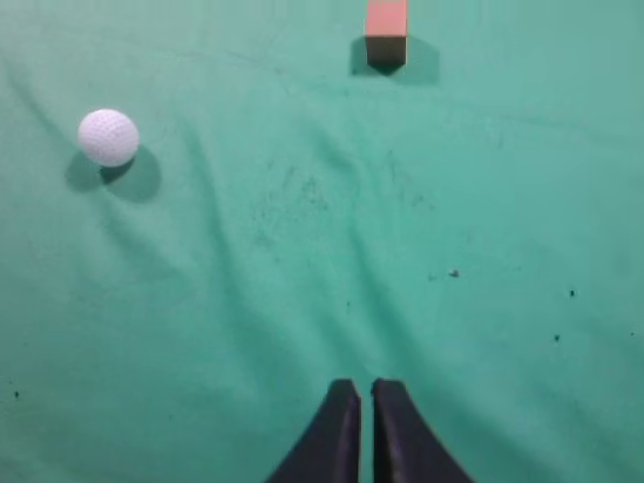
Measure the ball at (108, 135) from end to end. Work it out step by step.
Physical size ~ 4.0 cm
Endpoints: (108, 109), (108, 167)
Apparent size = 167 - 109 = 58 px
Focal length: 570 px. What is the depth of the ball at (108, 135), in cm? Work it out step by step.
Depth = focal length * physical size / apparent size = 570 * 4.0 / 58 = 39.3 cm
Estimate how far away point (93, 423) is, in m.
0.365
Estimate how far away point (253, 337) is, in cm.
37.7
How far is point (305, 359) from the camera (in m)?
0.371
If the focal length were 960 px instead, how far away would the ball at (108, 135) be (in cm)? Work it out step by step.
Depth = focal length * physical size / apparent size = 960 * 4.0 / 58 = 66.2 cm
